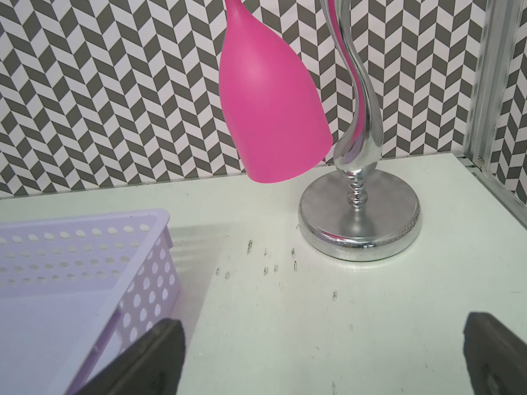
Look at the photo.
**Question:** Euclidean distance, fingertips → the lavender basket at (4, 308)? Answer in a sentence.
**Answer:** The gap from the gripper tips to the lavender basket at (4, 308) is around 36.7 cm.

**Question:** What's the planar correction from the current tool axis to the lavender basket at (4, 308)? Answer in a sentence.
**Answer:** It's 30.1 cm left and 16.3 cm down in the gripper's frame.

